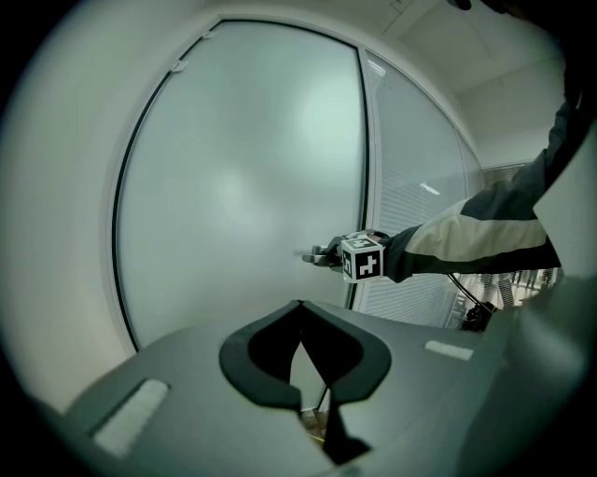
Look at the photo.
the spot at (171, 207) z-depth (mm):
314
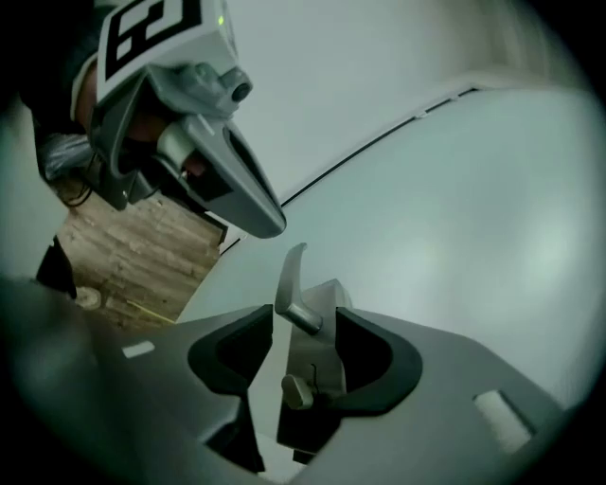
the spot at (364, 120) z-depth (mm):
559
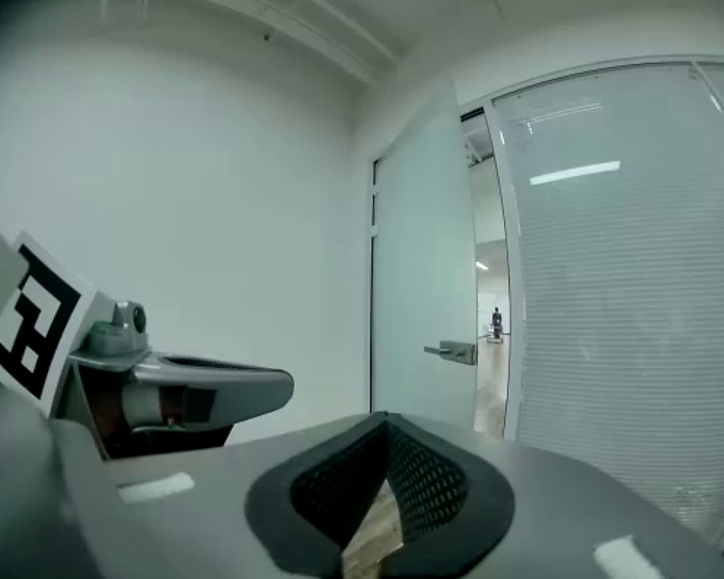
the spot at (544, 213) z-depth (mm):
700
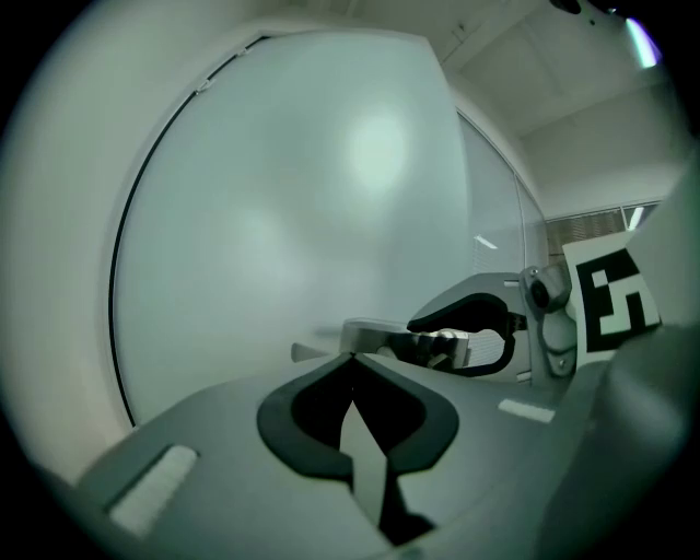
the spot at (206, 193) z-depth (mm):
318
